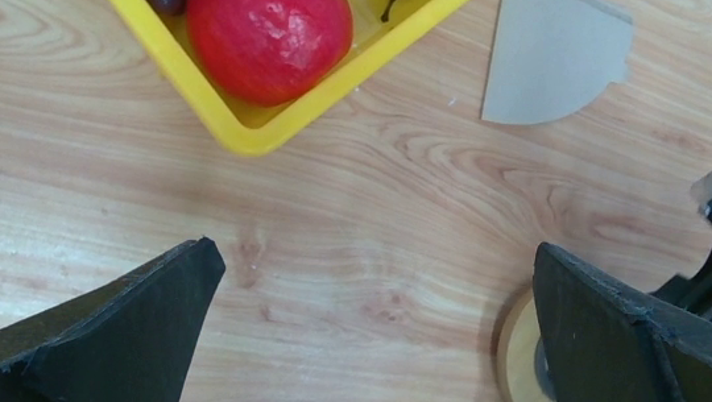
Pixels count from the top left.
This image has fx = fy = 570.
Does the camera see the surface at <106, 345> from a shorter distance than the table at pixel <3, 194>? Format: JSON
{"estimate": true}

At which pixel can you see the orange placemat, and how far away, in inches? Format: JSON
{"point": null, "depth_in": null}

